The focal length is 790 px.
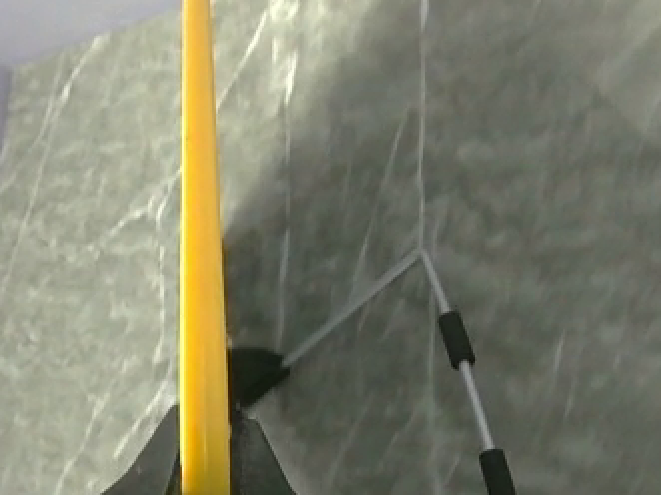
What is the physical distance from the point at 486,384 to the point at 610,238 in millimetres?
81

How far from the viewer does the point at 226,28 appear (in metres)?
0.55

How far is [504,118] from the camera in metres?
0.38

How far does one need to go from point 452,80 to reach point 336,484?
0.693ft

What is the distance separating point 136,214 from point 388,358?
272 mm

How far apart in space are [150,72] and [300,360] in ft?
0.94

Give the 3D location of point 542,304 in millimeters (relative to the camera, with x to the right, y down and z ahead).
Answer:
(89, 25, 344)

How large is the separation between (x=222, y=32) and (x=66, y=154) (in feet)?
0.73

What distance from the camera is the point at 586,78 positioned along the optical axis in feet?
1.15

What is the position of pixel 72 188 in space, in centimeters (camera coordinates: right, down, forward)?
(-22.4, -5.1, 67.2)

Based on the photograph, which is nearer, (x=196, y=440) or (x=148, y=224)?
(x=196, y=440)

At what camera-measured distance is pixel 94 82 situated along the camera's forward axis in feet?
2.20

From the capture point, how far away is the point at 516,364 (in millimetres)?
347

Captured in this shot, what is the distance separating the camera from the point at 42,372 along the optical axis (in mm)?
657

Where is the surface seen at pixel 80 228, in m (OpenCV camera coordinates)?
(-0.210, -0.016, 0.648)

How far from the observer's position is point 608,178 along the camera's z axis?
33.5 cm

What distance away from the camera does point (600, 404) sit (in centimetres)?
31.8

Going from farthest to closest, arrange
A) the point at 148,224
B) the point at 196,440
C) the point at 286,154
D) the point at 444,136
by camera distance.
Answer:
the point at 148,224 > the point at 286,154 > the point at 444,136 > the point at 196,440

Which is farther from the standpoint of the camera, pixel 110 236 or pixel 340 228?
pixel 110 236

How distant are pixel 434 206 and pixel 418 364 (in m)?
0.08

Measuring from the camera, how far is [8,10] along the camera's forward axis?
2.180 ft

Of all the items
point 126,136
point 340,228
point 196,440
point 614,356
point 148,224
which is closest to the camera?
point 196,440

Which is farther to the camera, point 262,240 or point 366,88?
point 262,240
